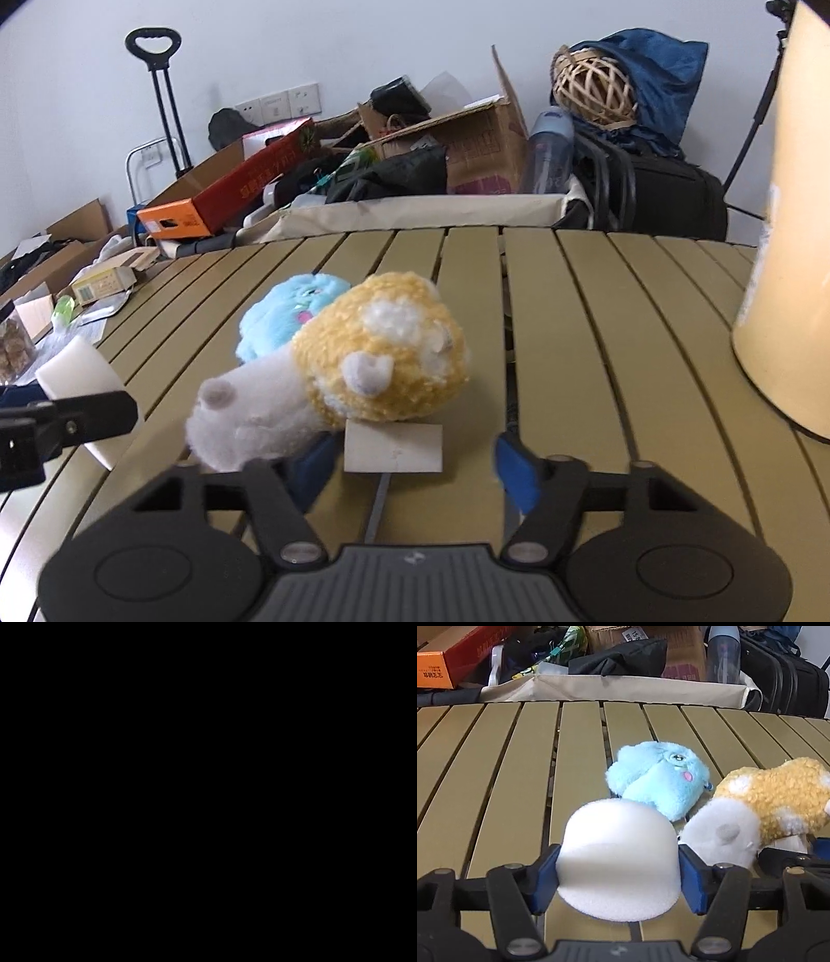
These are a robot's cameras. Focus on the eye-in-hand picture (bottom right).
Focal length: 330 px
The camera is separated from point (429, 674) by 45.6 centimeters.
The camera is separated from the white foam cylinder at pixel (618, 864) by 12.7 centimeters.
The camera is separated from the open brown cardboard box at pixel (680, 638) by 59.1 centimeters.
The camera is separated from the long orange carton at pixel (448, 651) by 43.3 centimeters.
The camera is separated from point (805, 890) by 8.5 centimeters.
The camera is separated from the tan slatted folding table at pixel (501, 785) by 30.5 centimeters.
